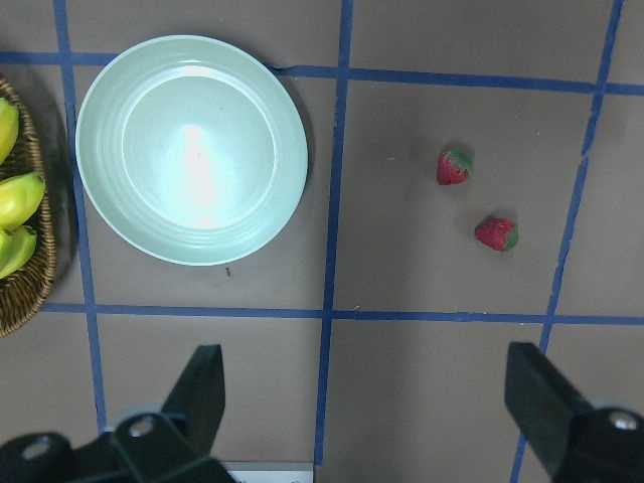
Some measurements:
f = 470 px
Robot self-check: advance 20 centimeters in gripper direction; still short of the plate at pixel [191, 140]? Return JSON. -> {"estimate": true}
For alignment with the plate at pixel [191, 140], how should the TCP move across and up or down in its own frame, in cm? Return JSON. Positive means right and down. -> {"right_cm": -14.1, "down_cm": -7.2}
